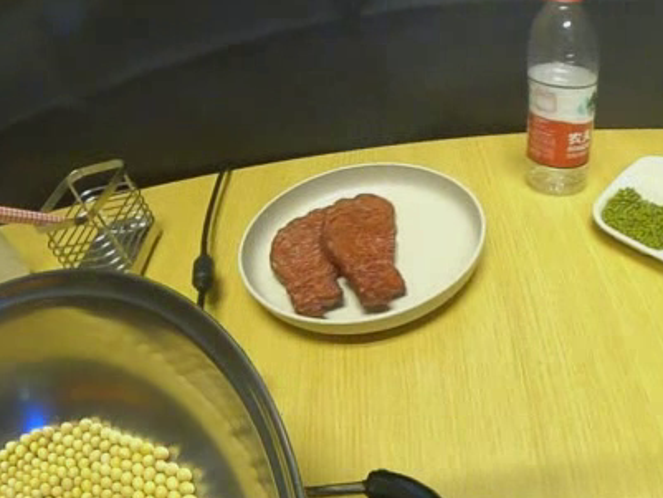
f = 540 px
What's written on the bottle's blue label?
The label is red and white, not blue.

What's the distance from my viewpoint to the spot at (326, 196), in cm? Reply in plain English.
The spot at (326, 196) sits about 51 cm away.

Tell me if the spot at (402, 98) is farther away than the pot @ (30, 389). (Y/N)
Y.

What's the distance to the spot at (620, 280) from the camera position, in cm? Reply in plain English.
37 cm, roughly.

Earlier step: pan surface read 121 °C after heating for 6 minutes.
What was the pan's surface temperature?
121 °C

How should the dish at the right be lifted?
Keep it level so nothing spills.

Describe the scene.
A light wooden table holds a white plate with two brown, steak-like pieces, a clear bottle with a red and white label, and a white dish of small green beans. At the lower left is a metal pan with round, pale yellow beans in it, and a small wire basket sits behind it. A black cable runs across the table in front of a dark backdrop.

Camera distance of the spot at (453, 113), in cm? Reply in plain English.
57 cm or so.

